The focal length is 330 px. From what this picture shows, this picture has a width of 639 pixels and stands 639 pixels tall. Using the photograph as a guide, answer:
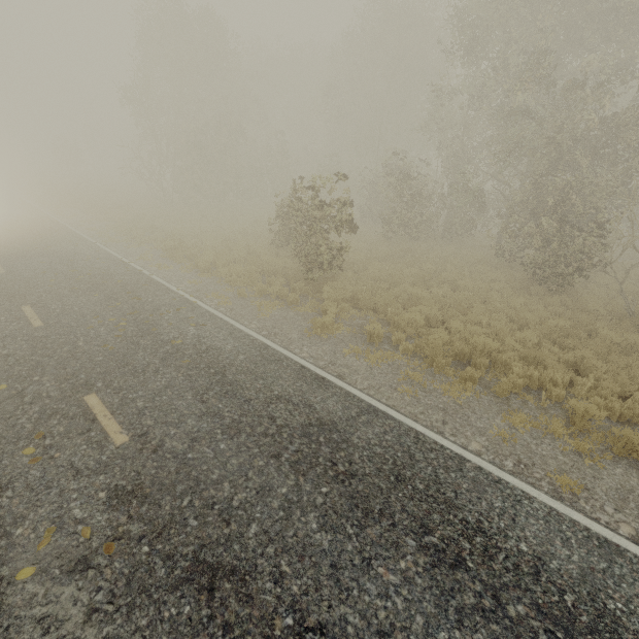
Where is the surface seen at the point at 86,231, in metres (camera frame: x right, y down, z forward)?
(-12.40, -4.68, 17.57)

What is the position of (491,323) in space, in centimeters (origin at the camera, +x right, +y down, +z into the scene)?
(511, 11, 980)

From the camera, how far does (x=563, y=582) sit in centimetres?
358

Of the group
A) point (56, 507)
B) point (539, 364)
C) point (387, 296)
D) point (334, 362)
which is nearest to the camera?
point (56, 507)

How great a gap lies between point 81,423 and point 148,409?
938 mm

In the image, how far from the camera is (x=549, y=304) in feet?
37.5

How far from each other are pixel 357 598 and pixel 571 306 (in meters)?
12.3

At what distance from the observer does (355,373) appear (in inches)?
288

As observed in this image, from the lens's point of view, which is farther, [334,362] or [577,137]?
[577,137]

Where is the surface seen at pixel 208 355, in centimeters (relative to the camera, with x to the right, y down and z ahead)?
(-241, 78, 718)

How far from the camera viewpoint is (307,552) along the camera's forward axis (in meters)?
3.64

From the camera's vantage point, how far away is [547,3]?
13.3 m

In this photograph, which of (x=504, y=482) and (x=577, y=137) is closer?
(x=504, y=482)

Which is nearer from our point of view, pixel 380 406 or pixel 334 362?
pixel 380 406

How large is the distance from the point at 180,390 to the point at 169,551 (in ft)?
9.48

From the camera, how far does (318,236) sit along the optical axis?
1149 centimetres

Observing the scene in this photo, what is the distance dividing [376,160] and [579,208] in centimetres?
1634

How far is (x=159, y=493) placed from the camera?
4158 millimetres

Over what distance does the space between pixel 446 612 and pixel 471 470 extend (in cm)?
207

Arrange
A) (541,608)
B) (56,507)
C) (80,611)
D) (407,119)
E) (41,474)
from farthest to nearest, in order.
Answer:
(407,119) > (41,474) > (56,507) > (541,608) > (80,611)

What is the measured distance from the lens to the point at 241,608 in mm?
3146

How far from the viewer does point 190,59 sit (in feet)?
81.4
